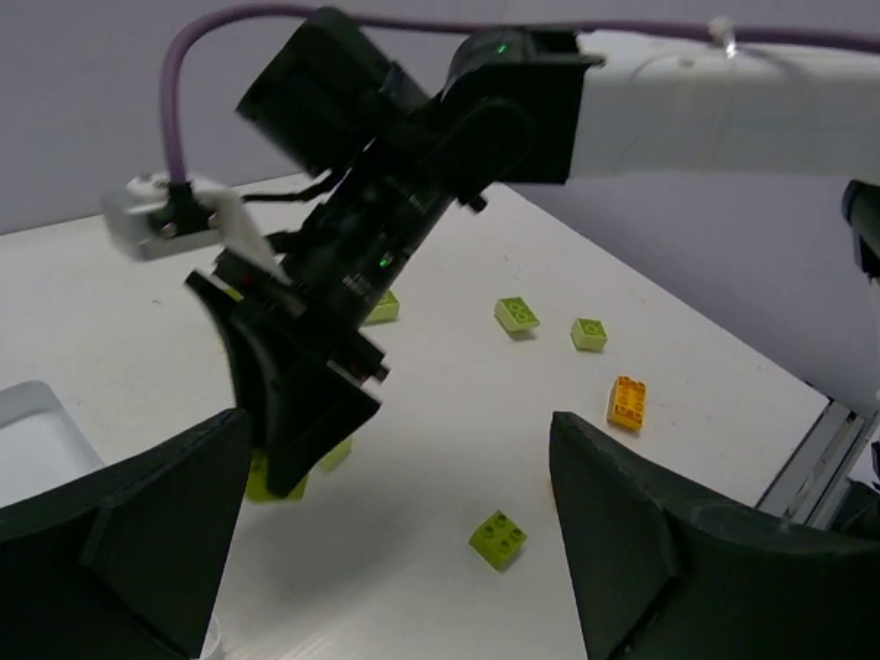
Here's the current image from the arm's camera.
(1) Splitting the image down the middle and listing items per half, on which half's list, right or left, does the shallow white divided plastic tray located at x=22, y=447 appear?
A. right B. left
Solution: B.
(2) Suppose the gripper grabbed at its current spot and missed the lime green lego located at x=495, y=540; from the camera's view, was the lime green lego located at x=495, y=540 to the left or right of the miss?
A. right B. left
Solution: A.
